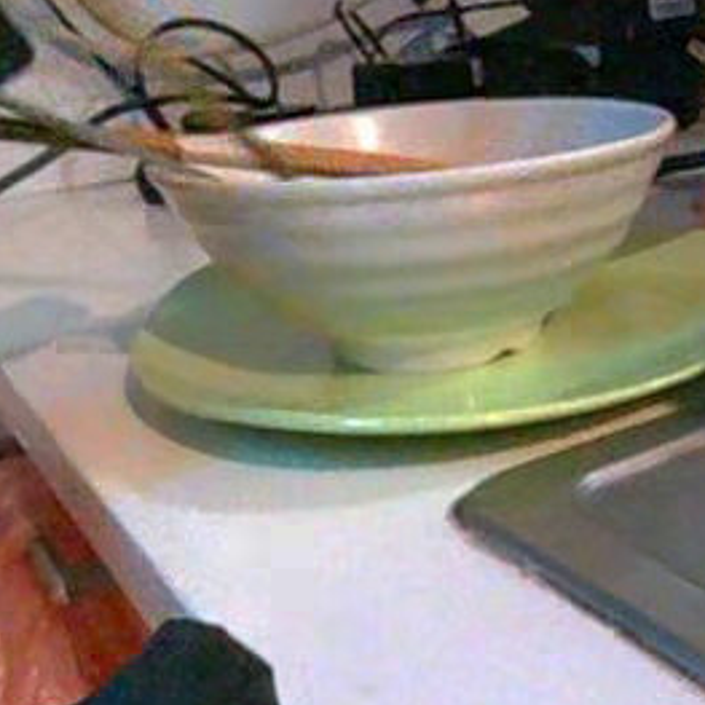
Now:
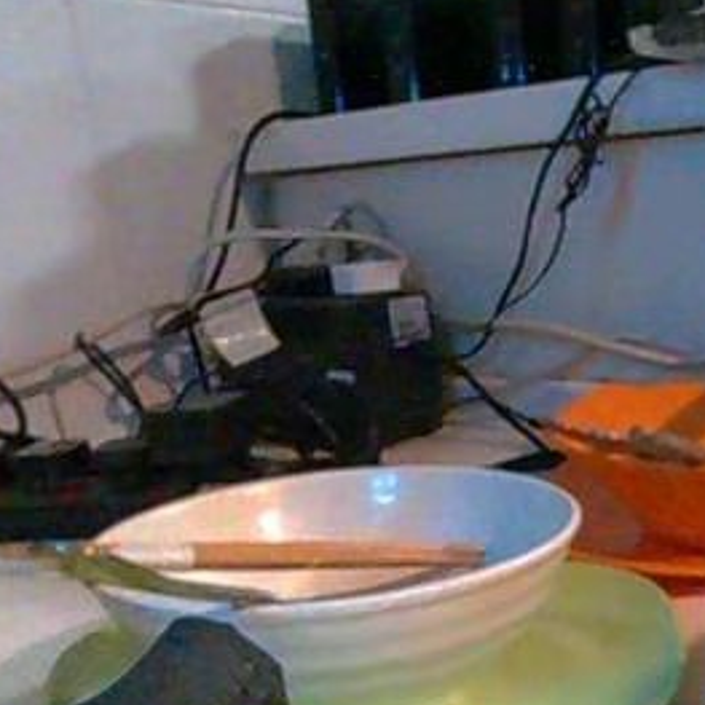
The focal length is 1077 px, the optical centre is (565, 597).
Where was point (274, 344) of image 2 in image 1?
[524, 14]
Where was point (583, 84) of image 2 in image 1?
out of view
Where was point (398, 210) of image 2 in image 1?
out of view
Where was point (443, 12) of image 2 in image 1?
out of view
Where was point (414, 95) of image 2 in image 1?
out of view
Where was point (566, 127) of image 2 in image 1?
out of view
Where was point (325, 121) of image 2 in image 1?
out of view
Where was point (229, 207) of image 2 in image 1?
out of view
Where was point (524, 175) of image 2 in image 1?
out of view
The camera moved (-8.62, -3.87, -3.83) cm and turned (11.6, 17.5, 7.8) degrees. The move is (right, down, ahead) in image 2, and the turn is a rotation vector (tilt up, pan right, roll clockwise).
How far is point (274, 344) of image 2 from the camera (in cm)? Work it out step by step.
Match in image 1: (524, 14)
Lens distortion: small
Without the rotation = (524, 14) rotated by (-11.6, -17.5, -7.8) degrees = (133, 276)
Shift in x = 133 − 274 = -141 px
Pixels from centre = 133 − 565 = -432 px
Depth = (focal length × move right − pixels from centre × move ahead) / shift = (1077 × (-8.62) − (-432) × (-3.83)) / (-141) = (-9283.74 − 1654.56) / (-141) = -10938.3 / (-141) = 77.6 cm
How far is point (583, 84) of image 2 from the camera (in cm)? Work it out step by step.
Match in image 1: out of view, so can't triangulate
Depth by eye ≈ 67.7 cm
